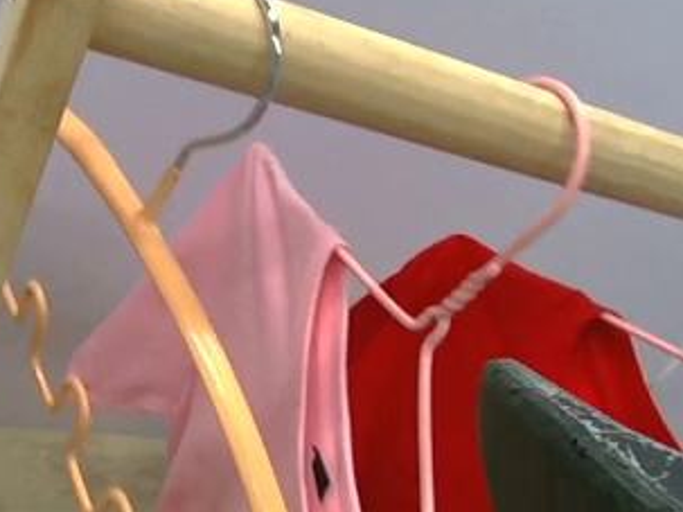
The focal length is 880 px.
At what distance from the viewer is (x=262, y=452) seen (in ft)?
0.789

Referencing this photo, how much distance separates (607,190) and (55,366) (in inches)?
23.09

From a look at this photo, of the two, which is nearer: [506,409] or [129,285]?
[506,409]

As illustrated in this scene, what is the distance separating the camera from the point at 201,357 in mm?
244

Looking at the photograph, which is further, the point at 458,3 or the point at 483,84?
the point at 458,3

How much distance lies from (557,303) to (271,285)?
16.9 cm

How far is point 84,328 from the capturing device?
0.741 m

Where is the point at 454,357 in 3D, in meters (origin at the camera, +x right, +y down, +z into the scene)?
(0.070, 0.064, 0.564)

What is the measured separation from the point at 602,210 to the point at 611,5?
22.1 cm

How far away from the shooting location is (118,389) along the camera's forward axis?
0.584 metres

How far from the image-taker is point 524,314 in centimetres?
52.5

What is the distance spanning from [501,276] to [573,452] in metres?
0.436

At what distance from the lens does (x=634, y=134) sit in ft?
0.970

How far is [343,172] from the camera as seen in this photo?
2.352 feet

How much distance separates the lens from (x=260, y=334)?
17.58 inches

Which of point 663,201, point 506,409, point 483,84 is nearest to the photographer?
point 506,409

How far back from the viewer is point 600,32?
69.5 cm

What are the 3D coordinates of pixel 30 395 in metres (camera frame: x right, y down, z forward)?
(-0.279, 0.125, 0.768)

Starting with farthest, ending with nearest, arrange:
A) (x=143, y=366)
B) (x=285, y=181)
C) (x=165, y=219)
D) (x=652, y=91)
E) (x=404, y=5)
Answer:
(x=652, y=91), (x=165, y=219), (x=404, y=5), (x=143, y=366), (x=285, y=181)

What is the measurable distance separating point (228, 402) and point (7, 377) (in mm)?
572

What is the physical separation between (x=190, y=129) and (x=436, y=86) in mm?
420

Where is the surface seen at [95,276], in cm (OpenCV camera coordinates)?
(-20.3, 1.7, 70.9)
